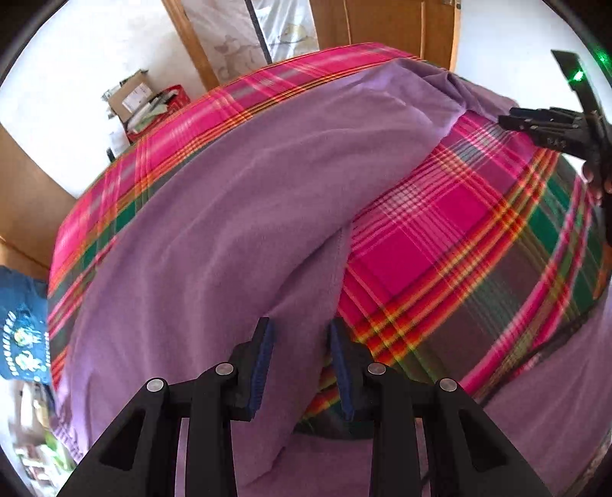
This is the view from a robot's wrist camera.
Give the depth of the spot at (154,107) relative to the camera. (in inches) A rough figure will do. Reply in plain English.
The spot at (154,107) has a depth from the camera of 30 in.

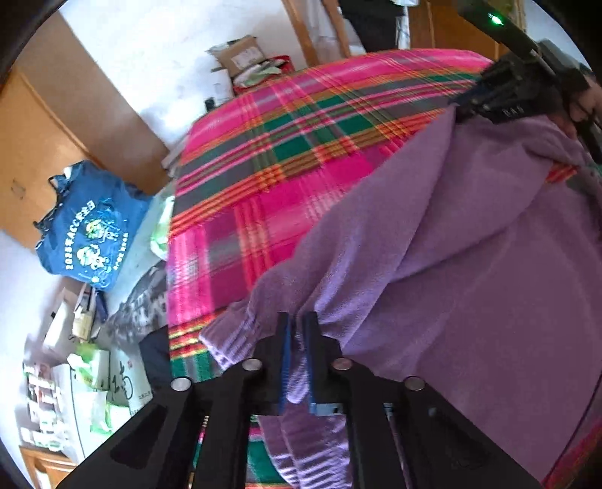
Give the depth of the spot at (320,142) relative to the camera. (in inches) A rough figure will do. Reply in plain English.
The spot at (320,142) has a depth from the camera of 10 in.

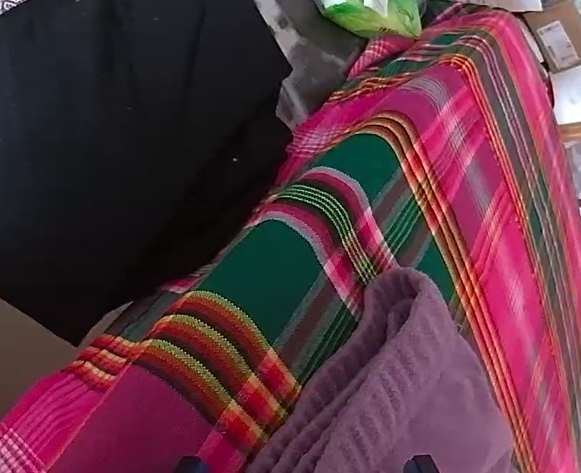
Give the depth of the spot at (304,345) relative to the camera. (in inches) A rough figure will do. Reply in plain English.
The spot at (304,345) has a depth from the camera of 7 in.

